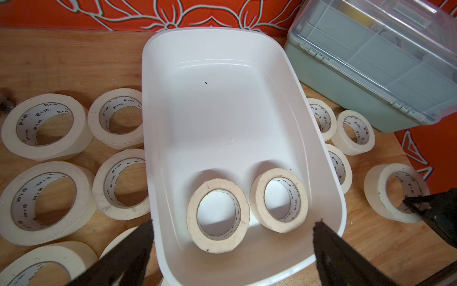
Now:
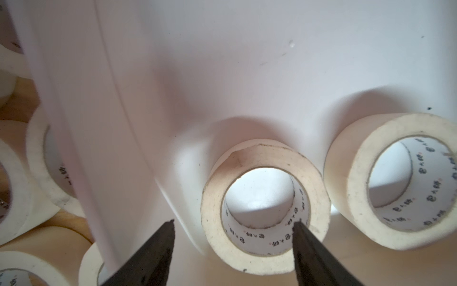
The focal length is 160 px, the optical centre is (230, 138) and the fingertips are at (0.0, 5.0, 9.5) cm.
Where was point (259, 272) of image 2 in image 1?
[215, 251]
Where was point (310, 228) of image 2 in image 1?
[241, 222]
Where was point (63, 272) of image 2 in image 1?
[84, 263]
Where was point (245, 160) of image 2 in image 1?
[210, 185]
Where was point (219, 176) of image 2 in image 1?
[197, 193]
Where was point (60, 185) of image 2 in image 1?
[107, 198]
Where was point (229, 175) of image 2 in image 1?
[202, 193]
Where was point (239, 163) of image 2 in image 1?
[207, 186]
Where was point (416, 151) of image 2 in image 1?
[288, 188]
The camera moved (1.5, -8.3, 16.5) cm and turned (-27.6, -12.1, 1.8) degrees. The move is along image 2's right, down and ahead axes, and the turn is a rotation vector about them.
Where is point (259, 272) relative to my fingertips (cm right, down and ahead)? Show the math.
Same point in image 1: (215, 251)
Lens distortion: small
Without the rotation = (215, 251) rotated by (27.6, 12.1, -1.8) degrees = (251, 159)
Disparity in y = 159 - 272 = -113 px
Pixels from centre = 159 - 138 = 21 px
Depth = (focal length × move down - pixels from centre × move ahead) / disparity = (160 × (-8.3) - 21 × 16.5) / (-113) = (-1328 - 346.5) / (-113) = -1674.5 / (-113) = 14.8 cm
Right of the camera ≈ 2.7 cm
Down from the camera ≈ 11.6 cm
Offset = (right, down, depth) - fingertips = (2.7, 11.6, 14.8) - (0.0, 5.0, 9.5) = (2.7, 6.6, 5.3) cm
Between the fingers? no
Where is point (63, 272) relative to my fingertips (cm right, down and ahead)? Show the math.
Same point in image 1: (84, 263)
Lens distortion: small
Without the rotation = (84, 263) rotated by (27.6, 12.1, -1.8) degrees = (158, 162)
Disparity in y = 162 - 272 = -110 px
Pixels from centre = 162 - 138 = 24 px
Depth = (focal length × move down - pixels from centre × move ahead) / disparity = (160 × (-8.3) - 24 × 16.5) / (-110) = (-1328 - 396) / (-110) = -1724 / (-110) = 15.7 cm
Right of the camera ≈ -16.4 cm
Down from the camera ≈ 12.3 cm
Offset = (right, down, depth) - fingertips = (-16.4, 12.3, 15.7) - (0.0, 5.0, 9.5) = (-16.4, 7.3, 6.2) cm
Between the fingers? no
